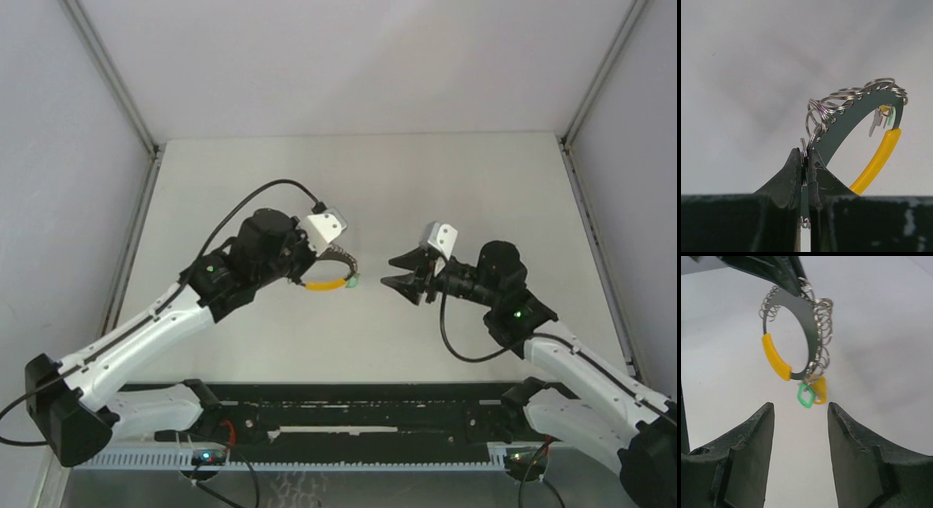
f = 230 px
Question: How close are the fingertips to the yellow plastic sleeve near [775, 358], distance-wise?
A) 12 cm
B) 7 cm
C) 4 cm
Answer: A) 12 cm

